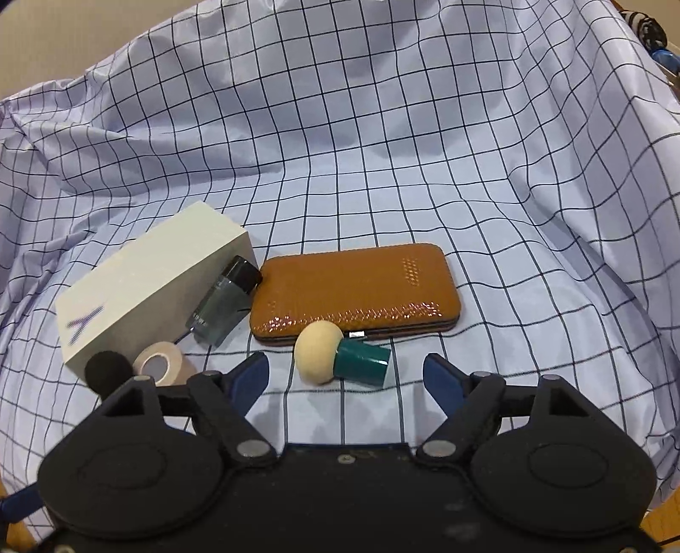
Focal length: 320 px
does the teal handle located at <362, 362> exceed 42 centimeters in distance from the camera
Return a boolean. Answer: False
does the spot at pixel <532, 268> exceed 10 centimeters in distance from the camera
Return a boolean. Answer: True
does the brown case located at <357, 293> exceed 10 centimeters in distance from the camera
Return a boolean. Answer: True
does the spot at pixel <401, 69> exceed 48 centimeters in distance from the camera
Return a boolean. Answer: False
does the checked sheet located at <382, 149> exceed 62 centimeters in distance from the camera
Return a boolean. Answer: False
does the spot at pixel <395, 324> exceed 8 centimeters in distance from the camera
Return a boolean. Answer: True
